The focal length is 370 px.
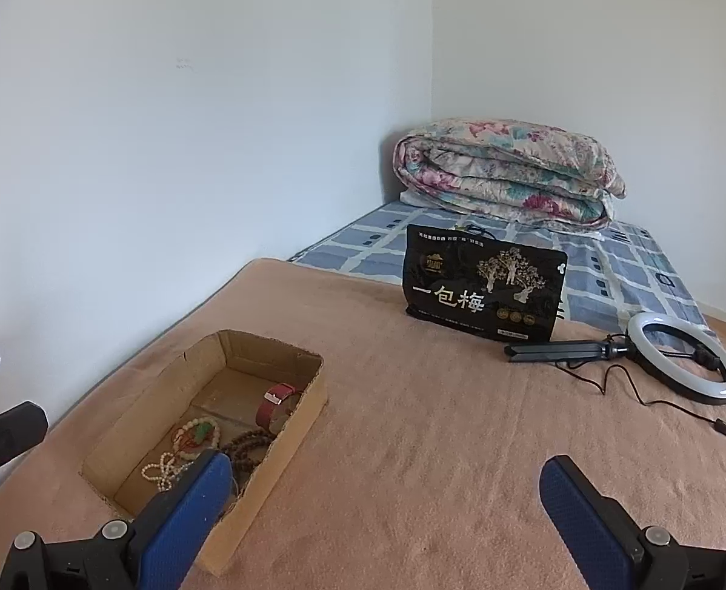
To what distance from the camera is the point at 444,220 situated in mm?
1094

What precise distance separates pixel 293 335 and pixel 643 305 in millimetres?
728

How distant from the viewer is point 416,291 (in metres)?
0.564

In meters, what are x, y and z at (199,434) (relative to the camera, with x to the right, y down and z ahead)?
(-0.187, 0.151, 0.371)

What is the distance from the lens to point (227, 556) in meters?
0.246

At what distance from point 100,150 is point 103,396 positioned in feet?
1.143

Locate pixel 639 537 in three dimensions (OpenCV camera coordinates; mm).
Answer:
(63, 53, 53)

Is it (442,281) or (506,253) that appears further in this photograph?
(442,281)

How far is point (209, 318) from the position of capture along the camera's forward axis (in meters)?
0.596

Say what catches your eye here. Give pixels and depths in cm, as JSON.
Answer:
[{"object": "bed", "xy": [440, 437], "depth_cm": 37.4}]

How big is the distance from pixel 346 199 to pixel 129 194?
0.672 meters

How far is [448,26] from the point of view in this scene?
1280mm

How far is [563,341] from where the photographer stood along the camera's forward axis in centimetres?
48.0

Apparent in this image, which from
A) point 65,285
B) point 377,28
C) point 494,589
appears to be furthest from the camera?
point 377,28

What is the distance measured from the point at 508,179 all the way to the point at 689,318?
668 mm

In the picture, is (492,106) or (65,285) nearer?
(65,285)

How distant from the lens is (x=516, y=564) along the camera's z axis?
0.235 meters

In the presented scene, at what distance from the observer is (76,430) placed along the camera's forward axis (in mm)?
367
